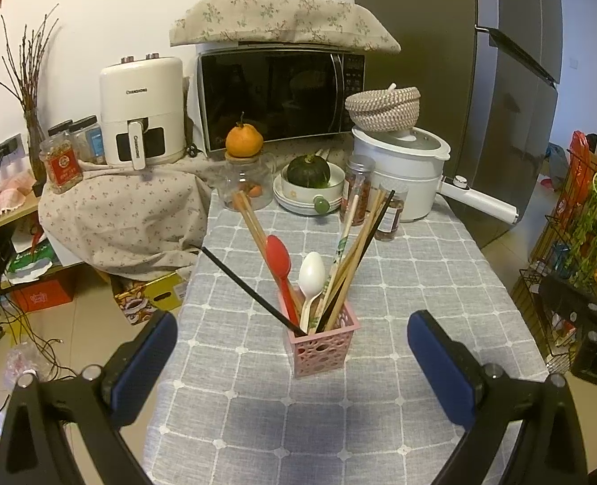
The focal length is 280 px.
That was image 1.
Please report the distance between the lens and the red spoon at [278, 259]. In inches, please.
10.8 inches

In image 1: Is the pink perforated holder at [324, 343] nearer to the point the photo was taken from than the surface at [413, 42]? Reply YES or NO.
YES

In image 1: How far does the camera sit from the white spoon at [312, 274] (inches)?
12.2 inches

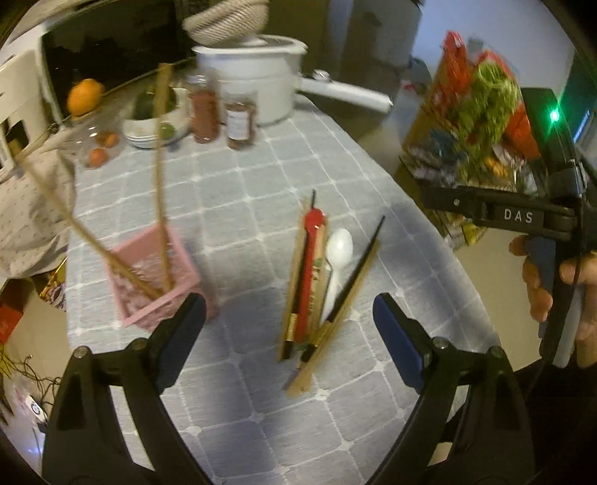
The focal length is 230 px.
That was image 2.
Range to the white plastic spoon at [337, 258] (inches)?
11.1 inches

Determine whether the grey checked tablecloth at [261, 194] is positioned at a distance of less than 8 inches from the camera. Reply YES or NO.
NO

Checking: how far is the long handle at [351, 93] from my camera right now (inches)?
15.7 inches

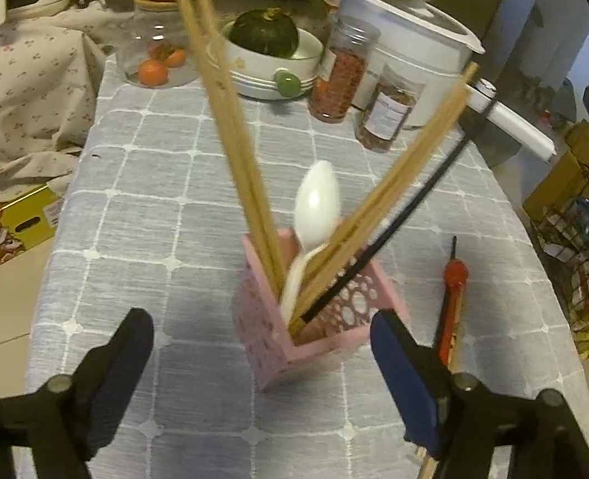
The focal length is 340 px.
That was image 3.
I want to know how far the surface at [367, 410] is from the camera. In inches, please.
9.4 inches

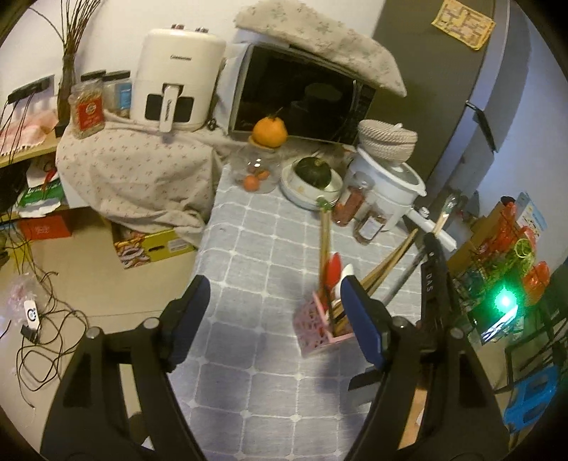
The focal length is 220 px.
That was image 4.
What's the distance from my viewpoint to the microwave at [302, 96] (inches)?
20.4 inches

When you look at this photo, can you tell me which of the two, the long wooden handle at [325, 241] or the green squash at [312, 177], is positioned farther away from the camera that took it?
The green squash

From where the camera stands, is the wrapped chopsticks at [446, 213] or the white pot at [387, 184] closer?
The wrapped chopsticks

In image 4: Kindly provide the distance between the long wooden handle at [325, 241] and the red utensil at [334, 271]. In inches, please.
1.4 inches

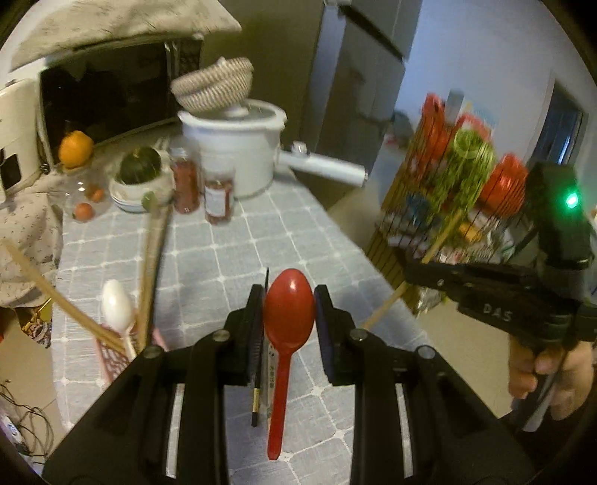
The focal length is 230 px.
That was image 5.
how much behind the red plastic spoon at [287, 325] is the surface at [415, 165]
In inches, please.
15.5 inches

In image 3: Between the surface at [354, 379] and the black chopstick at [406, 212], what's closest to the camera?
The black chopstick at [406, 212]

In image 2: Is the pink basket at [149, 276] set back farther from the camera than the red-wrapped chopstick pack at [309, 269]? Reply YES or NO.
NO

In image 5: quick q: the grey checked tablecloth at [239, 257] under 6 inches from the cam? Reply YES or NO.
NO

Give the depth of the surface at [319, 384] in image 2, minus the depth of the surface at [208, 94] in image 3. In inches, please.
3.1 inches

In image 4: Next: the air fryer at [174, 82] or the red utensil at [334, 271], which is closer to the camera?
The red utensil

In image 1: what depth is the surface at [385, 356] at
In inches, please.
13.7 inches

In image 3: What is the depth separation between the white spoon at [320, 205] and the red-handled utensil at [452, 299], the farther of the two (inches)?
5.1 inches

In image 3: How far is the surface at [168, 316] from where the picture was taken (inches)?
9.7 inches

